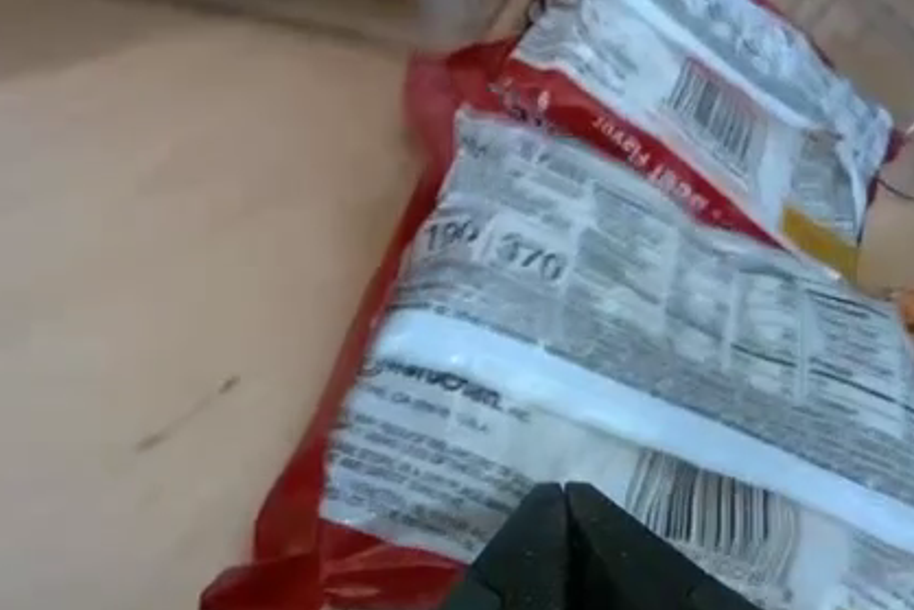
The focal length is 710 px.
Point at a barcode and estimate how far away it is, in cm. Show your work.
Pixel: (707, 512)
Edges: (631, 486), (795, 551)
Apparent size = √((795 - 631)² + (551 - 486)²) = 176 px
True size ≈ 3.3 cm
Distance = focal length · true size / apparent size = 710 · 3.3 / 176 = 13.3 cm
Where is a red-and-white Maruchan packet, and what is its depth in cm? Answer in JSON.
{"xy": [668, 73], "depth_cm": 18.4}
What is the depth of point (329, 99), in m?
0.173
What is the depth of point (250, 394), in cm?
13.4
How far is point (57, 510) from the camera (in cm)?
11.3
